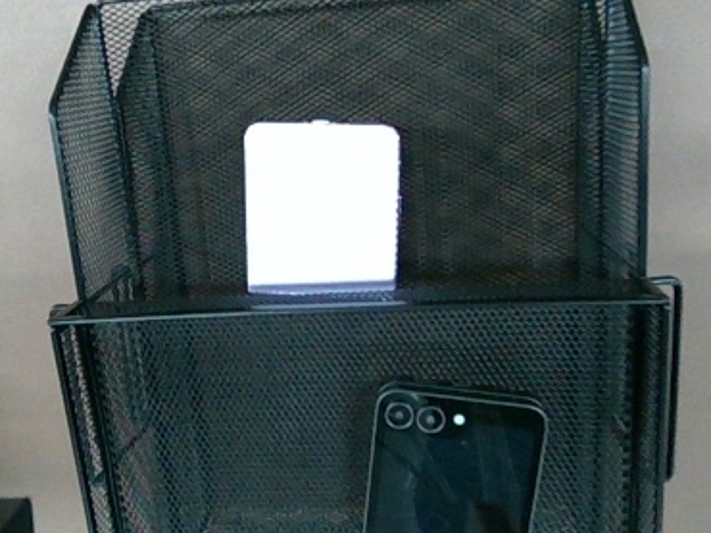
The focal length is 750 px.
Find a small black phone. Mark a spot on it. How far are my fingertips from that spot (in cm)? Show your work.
Where the fingertips would meet: at (257, 522), depth ≈ 16.4 cm
Small black phone: at (448, 449), depth ≈ 31.3 cm
Forward = object depth − fingertip depth = 31.3 − 16.4 = 14.9 cm
Right of the fingertips ≈ 7.1 cm
Down from the fingertips ≈ 2.4 cm
Straight-line distance = √(forward² + right² + down²) = √(14.9² + 7.1² + 2.4²) = 16.7 cm
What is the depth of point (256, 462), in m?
0.479
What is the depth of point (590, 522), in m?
0.399
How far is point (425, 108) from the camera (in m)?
0.418
